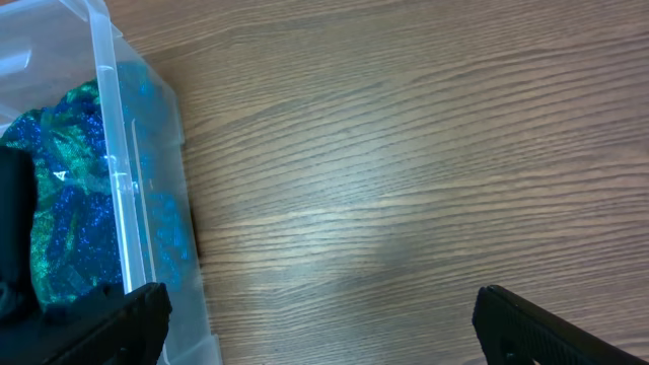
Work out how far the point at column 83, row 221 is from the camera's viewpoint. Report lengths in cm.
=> around 29.7 cm
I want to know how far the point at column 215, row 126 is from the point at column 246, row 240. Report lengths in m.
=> around 0.131 m
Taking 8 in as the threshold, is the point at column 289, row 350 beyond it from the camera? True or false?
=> true
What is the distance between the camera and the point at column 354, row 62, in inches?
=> around 14.1 in
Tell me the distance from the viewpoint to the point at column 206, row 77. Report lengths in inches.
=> around 14.7 in
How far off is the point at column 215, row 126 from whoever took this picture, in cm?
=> around 36.5 cm
